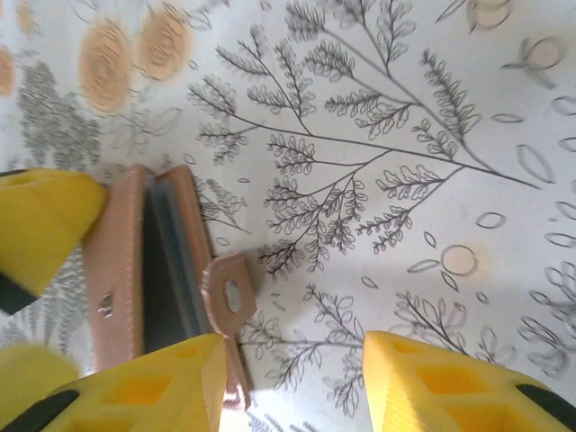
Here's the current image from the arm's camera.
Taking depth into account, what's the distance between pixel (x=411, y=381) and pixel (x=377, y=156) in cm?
Roughly 6.4cm.

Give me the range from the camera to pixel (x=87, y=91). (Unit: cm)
It's about 17.5cm away.

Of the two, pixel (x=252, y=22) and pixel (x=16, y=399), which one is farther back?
Pixel (x=252, y=22), by depth.

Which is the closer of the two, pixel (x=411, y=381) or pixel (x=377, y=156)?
Should be pixel (x=411, y=381).

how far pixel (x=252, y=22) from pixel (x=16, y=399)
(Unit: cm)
They're about 12.2cm apart.

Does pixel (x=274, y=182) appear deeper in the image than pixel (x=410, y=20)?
Yes

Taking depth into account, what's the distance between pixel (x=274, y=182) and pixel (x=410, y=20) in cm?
Roughly 6.5cm.

